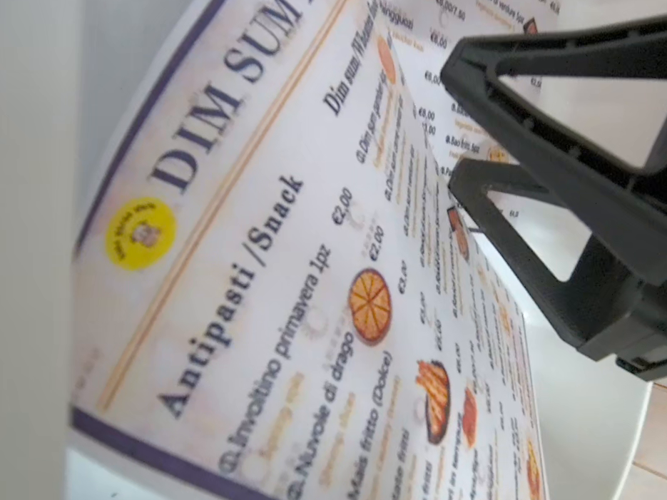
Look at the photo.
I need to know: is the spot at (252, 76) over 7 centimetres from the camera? yes
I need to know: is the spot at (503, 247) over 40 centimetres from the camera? no
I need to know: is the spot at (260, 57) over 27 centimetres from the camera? no
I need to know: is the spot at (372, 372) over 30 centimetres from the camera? no
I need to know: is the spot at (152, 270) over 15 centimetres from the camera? no
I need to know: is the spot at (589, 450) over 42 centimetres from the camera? no
